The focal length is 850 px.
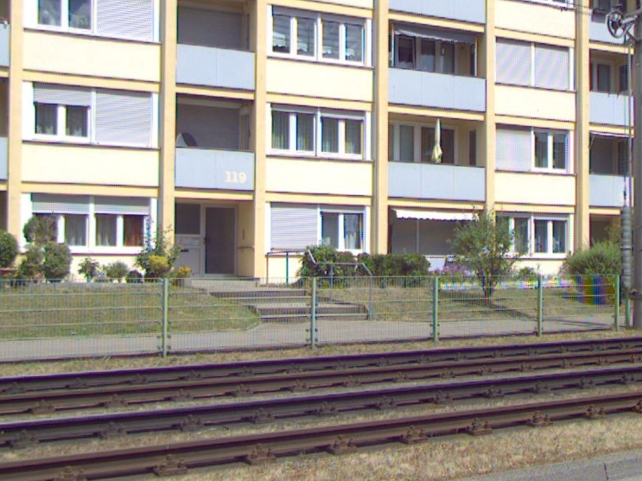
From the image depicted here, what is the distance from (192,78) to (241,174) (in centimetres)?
272

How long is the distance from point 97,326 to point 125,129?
823 cm

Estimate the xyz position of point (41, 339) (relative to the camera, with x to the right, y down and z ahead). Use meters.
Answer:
(-4.35, 1.48, 13.26)

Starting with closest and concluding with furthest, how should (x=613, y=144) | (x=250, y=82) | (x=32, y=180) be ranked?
(x=32, y=180) → (x=250, y=82) → (x=613, y=144)

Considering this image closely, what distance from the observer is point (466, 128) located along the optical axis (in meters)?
27.3

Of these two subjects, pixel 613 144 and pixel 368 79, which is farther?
pixel 613 144

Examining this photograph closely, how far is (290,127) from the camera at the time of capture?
78.1 ft

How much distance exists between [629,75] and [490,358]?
8645mm

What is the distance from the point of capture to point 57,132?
21.1m

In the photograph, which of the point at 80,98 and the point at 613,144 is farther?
the point at 613,144

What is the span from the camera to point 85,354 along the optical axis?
11931 mm

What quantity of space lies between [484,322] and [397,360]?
5811mm

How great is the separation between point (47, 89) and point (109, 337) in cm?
934

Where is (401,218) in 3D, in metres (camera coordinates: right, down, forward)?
(2.46, -0.64, 26.14)

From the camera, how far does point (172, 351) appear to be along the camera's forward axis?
1259 centimetres

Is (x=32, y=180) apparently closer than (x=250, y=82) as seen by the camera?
Yes

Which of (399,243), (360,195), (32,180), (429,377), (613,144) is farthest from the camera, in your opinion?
(613,144)

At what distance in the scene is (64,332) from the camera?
14313mm

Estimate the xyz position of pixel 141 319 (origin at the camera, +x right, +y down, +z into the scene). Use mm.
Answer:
(-3249, 1367, 15380)

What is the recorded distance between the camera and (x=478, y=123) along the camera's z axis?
85.9 ft

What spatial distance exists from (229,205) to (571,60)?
12.4 metres

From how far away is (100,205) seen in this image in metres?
21.6

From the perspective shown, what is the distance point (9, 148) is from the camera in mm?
20305
